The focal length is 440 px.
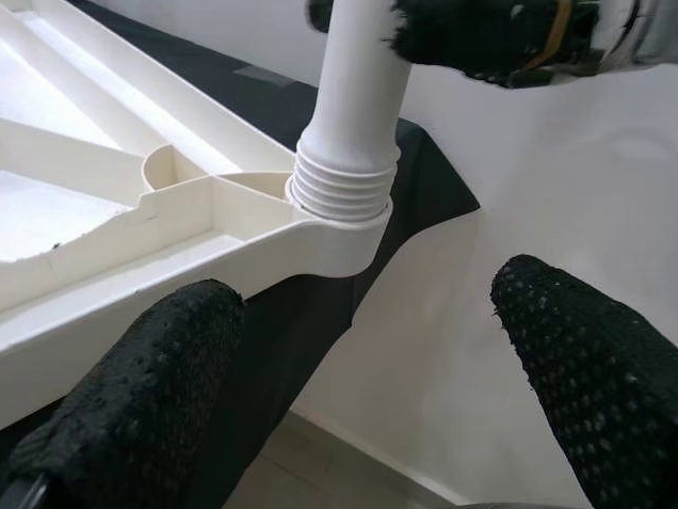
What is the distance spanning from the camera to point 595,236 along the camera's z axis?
0.386 metres

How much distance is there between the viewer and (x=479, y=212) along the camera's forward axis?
42.1 centimetres

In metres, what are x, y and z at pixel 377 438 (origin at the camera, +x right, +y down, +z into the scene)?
(0.068, 0.320, 0.765)

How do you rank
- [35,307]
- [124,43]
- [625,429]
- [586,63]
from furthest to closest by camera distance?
[124,43]
[586,63]
[35,307]
[625,429]

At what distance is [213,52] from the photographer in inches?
17.79

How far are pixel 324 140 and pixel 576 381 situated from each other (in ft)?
0.474

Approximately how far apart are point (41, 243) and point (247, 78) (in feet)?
0.920

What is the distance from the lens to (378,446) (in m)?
0.777

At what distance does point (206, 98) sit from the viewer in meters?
0.280

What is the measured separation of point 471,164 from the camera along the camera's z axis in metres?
0.399

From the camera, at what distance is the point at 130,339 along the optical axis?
7.1cm

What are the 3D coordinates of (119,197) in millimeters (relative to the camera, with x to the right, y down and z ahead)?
(-110, -28, 220)

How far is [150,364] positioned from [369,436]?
77.6 cm

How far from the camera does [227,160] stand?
0.880ft

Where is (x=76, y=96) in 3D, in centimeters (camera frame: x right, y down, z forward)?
(-17.1, -10.3, 28.6)

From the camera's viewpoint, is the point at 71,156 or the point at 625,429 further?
the point at 71,156

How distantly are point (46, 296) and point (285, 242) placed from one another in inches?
3.46

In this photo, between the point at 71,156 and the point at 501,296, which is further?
the point at 71,156

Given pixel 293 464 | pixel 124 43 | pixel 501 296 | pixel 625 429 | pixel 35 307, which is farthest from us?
pixel 293 464

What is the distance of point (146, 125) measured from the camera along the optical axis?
0.834 feet

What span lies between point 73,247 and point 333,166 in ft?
0.349

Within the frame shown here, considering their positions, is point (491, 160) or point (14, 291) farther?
point (491, 160)

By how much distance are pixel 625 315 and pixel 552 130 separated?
32.9cm
